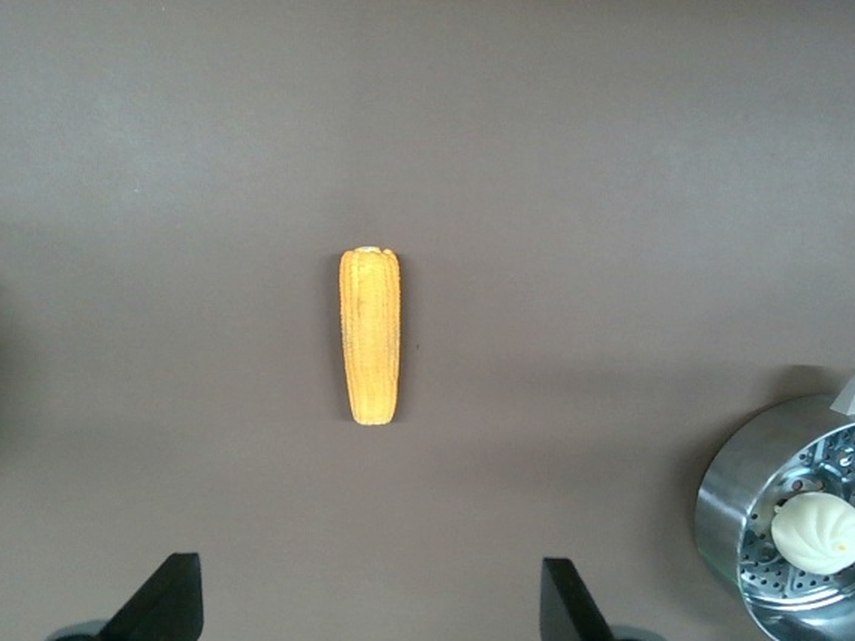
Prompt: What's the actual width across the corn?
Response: About 1.9in.

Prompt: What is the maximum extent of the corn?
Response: About 6.1in.

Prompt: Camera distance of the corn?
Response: About 18.7in.

